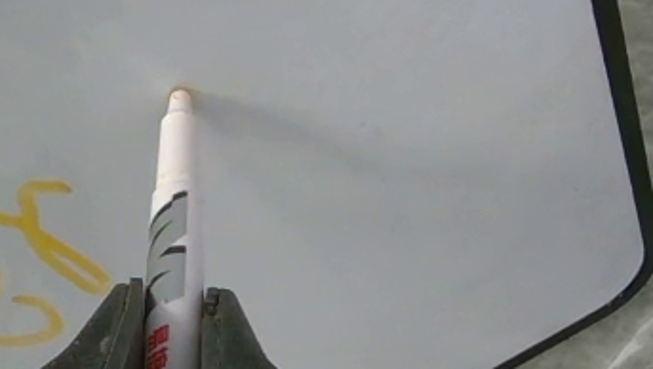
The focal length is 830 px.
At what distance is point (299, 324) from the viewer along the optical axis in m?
0.248

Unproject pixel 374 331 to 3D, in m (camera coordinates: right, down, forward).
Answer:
(0.014, 0.047, 0.264)

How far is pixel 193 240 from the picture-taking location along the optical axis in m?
0.144

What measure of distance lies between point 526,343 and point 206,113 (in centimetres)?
17.2

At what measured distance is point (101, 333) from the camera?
11.2 cm

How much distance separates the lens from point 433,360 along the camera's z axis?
289 mm

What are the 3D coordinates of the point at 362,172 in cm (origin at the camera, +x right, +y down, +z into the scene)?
(0.8, -0.3, 21.4)

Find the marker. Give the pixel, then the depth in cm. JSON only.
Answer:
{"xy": [170, 196], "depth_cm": 15.2}

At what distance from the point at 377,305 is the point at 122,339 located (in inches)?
6.01

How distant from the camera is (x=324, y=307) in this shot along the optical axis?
0.247m

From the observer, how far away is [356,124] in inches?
7.97

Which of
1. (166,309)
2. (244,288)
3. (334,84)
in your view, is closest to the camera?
(166,309)

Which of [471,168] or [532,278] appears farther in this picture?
[532,278]

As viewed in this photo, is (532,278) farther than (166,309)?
Yes

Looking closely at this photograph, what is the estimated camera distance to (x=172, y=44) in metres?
0.167

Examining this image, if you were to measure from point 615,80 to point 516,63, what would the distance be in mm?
34

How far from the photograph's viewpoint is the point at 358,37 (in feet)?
0.609

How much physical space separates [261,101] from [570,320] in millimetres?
170
